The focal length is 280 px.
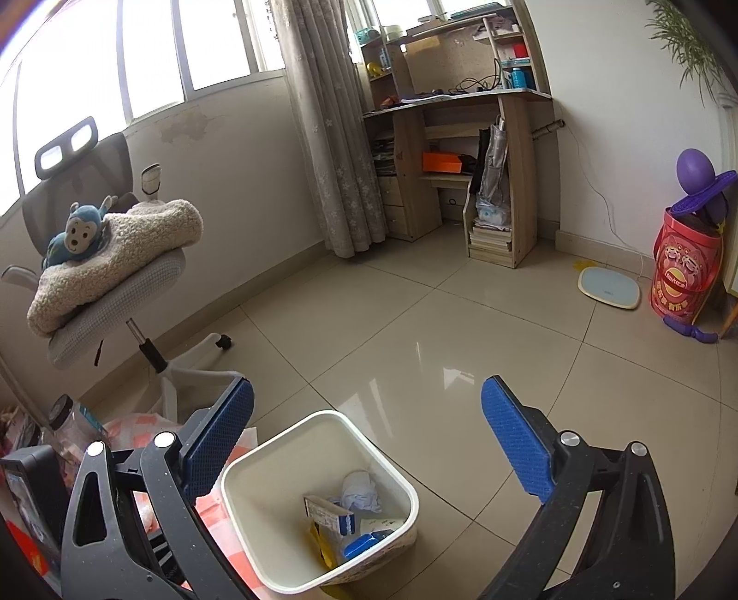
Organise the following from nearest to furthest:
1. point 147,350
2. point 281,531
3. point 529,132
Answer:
point 281,531 → point 147,350 → point 529,132

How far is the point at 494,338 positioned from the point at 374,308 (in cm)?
46.1

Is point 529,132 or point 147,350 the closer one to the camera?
point 147,350

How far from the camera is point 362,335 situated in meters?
0.96

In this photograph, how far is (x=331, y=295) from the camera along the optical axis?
1228 millimetres

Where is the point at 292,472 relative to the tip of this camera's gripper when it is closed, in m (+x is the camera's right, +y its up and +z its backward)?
(-0.129, -0.246, -0.270)

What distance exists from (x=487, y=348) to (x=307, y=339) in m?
0.61

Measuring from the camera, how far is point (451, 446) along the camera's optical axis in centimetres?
56.6

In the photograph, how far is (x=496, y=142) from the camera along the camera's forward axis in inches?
31.45

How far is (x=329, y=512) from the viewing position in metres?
0.40

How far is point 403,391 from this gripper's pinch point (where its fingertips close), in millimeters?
642

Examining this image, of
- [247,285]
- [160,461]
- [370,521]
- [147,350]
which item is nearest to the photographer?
[160,461]

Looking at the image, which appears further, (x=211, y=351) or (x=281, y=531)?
(x=211, y=351)

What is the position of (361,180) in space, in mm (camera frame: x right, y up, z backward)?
(-36, 590, -1298)

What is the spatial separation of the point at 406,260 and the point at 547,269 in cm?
66.0

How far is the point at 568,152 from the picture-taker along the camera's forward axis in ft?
2.72

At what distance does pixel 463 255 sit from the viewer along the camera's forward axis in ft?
4.15

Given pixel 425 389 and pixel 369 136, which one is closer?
pixel 425 389

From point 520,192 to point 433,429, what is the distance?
89.9 cm

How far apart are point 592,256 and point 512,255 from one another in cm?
41.5

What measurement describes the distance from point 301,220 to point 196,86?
0.95 metres

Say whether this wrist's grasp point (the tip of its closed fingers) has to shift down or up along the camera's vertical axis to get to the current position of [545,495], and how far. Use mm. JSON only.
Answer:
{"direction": "down", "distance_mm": 17}

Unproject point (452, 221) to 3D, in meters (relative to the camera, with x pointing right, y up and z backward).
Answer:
(0.509, 0.493, -1.639)

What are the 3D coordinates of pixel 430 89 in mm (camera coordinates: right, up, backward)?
(342, 1191, -1245)

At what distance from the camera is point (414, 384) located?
0.74m

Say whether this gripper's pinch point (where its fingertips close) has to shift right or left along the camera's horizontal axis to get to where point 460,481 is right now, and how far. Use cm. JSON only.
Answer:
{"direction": "right", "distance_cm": 18.9}

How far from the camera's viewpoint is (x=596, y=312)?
0.74 m
